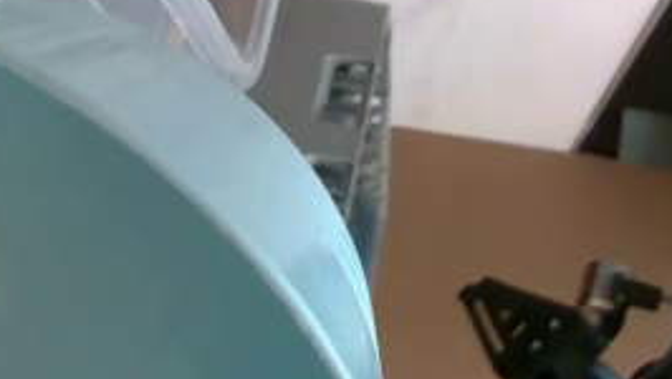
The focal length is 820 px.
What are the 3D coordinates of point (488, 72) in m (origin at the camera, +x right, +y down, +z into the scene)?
(0.190, -0.145, 1.008)

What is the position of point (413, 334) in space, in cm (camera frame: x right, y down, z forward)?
(11.2, 20.8, 117.1)

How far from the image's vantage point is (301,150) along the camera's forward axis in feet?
2.14

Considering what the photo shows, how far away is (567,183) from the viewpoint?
122.3cm

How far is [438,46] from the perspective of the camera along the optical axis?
38.27 inches

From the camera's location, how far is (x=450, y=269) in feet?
3.91

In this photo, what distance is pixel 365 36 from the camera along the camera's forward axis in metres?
0.70

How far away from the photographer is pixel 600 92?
100.8 cm

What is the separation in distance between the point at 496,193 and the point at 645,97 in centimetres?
26.8

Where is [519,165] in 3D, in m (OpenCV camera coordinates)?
(0.279, -0.037, 1.234)

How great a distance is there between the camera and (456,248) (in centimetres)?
120.2

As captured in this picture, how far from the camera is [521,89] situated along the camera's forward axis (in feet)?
3.44

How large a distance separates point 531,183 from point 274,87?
2.147 feet

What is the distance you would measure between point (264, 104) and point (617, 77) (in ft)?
1.63

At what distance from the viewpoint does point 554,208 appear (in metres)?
1.21
